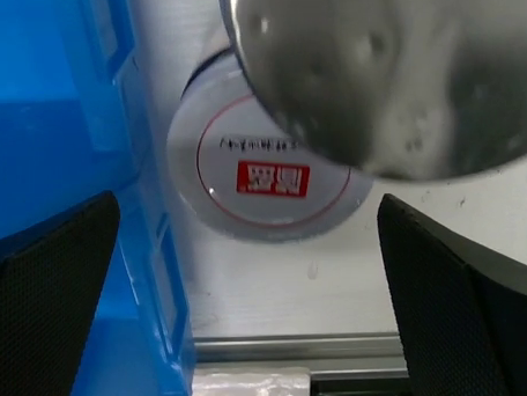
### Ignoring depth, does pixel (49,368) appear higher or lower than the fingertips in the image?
lower

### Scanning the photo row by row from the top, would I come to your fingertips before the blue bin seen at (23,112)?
no

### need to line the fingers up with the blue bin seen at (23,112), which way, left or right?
left

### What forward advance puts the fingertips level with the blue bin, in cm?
6.9

